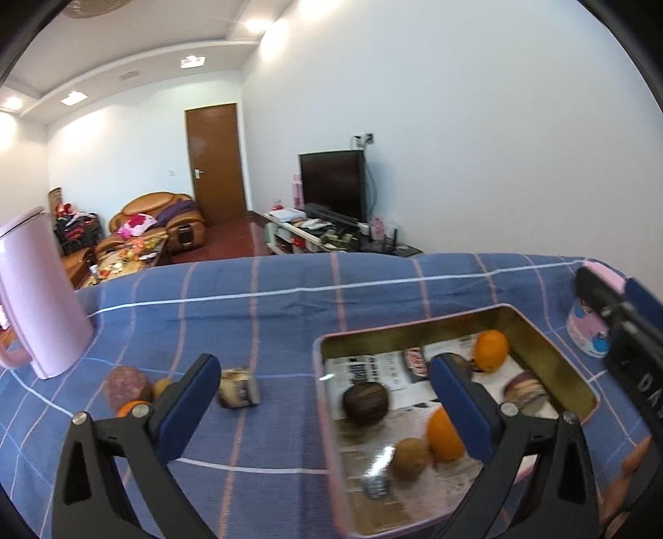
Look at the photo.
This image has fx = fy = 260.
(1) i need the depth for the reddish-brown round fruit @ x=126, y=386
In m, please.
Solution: 0.149 meters
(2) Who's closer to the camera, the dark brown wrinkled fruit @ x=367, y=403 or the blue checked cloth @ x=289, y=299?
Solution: The dark brown wrinkled fruit
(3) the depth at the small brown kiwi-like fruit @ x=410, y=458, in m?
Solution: 0.119 meters
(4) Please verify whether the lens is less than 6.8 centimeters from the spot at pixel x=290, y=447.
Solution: No
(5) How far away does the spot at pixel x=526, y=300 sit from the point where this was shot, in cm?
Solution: 24.0 centimeters
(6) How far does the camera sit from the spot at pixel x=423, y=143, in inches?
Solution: 42.2 inches
